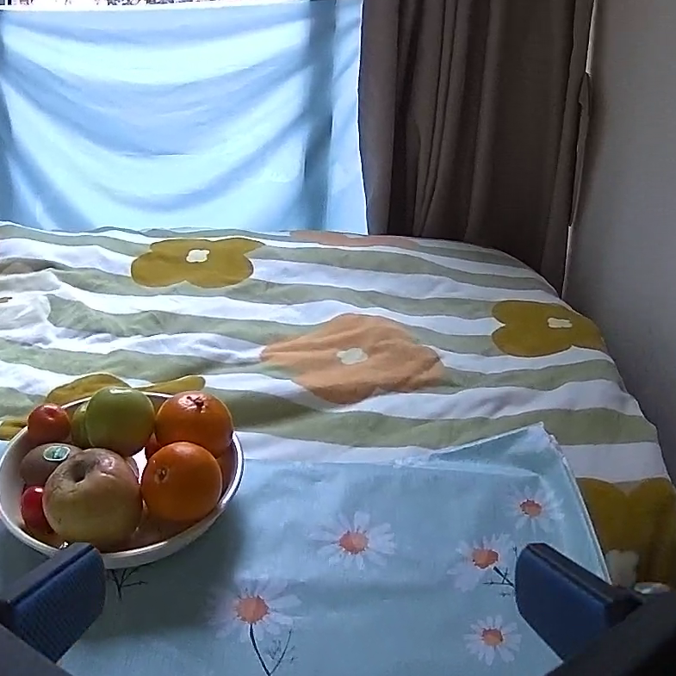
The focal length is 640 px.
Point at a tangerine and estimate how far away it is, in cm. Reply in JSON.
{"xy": [183, 480], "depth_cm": 42.5}
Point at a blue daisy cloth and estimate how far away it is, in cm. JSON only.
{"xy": [346, 592], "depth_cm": 42.9}
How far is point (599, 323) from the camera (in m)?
1.355
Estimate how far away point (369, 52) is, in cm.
138.4
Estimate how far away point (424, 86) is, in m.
1.427
